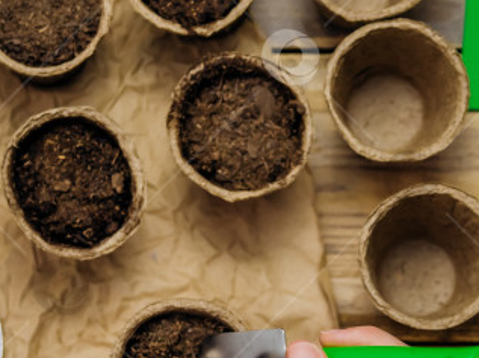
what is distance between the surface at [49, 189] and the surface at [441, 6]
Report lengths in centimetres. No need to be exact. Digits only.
25
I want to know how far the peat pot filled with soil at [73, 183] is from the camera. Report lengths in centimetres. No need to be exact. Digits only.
60
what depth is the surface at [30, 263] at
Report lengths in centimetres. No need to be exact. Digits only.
63
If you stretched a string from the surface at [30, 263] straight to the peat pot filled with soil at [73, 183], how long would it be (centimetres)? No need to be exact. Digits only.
6
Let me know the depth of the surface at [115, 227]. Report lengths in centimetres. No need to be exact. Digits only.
60
